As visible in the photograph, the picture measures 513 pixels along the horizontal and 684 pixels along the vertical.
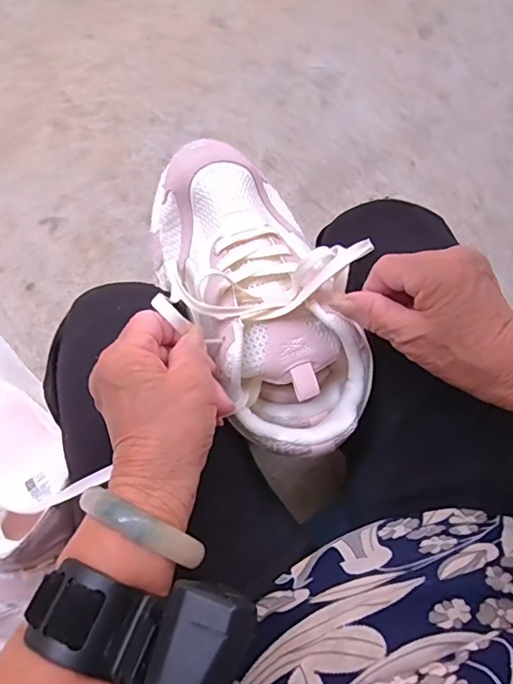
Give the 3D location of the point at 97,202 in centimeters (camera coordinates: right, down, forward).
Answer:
(-26.9, -23.6, 87.1)

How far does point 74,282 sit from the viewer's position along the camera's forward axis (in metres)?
0.807

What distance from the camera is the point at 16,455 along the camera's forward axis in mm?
455

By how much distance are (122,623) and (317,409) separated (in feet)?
0.649

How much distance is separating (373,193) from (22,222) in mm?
581

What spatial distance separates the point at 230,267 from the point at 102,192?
61.7cm

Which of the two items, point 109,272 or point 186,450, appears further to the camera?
point 109,272

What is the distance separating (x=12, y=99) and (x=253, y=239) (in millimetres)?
775

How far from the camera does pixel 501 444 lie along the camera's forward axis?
1.063ft

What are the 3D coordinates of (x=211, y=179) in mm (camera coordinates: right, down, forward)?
(-32, -114, 362)

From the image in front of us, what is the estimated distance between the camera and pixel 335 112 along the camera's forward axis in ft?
2.966

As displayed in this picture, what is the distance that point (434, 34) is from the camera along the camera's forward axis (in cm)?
95.5

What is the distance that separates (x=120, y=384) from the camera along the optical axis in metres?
0.263

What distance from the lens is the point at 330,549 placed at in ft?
1.082

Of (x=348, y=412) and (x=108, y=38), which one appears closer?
(x=348, y=412)

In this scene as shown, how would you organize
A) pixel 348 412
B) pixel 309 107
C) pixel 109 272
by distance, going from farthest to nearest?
pixel 309 107
pixel 109 272
pixel 348 412

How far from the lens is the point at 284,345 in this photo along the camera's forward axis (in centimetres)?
34.1

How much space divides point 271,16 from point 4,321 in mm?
733

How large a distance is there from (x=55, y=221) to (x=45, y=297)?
127mm

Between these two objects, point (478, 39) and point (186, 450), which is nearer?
point (186, 450)

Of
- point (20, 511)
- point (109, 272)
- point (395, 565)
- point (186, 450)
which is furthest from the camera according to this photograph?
point (109, 272)

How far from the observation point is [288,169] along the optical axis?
0.877 metres

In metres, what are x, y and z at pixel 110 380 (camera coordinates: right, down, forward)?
(-0.075, 0.020, 0.265)
